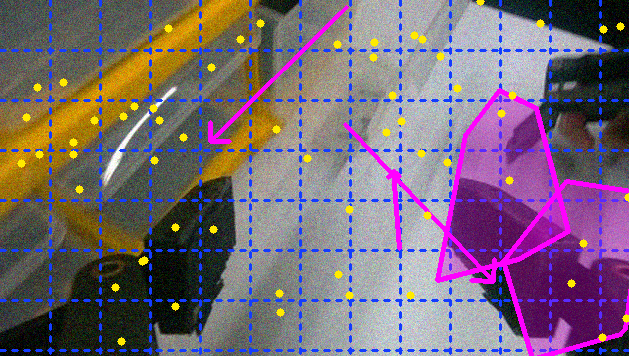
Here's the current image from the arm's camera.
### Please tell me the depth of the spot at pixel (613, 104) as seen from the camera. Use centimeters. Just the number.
19.3

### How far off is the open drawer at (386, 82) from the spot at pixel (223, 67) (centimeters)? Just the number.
7.9

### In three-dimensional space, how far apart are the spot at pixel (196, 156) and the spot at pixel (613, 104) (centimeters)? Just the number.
25.3

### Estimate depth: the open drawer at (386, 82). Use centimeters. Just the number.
15.8

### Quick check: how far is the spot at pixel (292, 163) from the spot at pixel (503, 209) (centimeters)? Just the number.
18.1

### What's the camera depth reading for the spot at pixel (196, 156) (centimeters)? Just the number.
19.0

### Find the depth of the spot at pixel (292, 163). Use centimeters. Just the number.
24.6

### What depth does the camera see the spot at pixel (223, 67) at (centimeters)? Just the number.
15.0

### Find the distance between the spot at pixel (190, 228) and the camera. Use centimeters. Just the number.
7.0

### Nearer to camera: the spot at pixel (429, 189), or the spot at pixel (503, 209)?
spot at pixel (503, 209)

